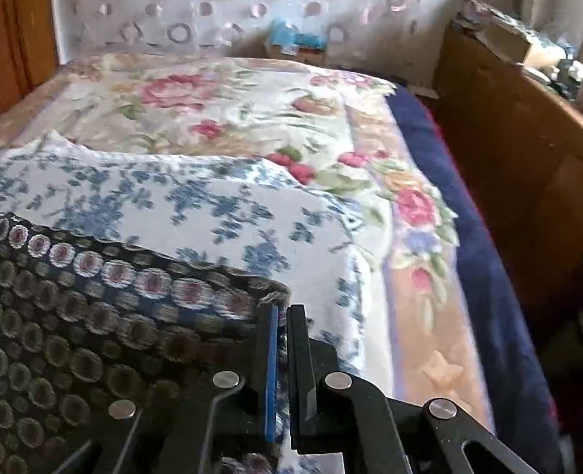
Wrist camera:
Q: Looking at this photo, what's the depth of the spot at pixel (487,12) (mm)? Just the number.
A: 1276
Q: Assess if the spot at pixel (23,181) is at a larger distance from the camera than the spot at pixel (92,125).
A: no
Q: What's the z-distance of the spot at pixel (462,57) from the camera (mm)? Just the number.
A: 1548
Q: the depth at the spot at pixel (448,62) (mm)? Just the number.
A: 1685
Q: Compared with the spot at pixel (518,72), is the spot at pixel (10,188) closer to the camera?
A: yes
Q: Based on this photo, what's the distance between the spot at pixel (448,62) and the spot at pixel (10,188) (mm)? Just the number.
A: 2111
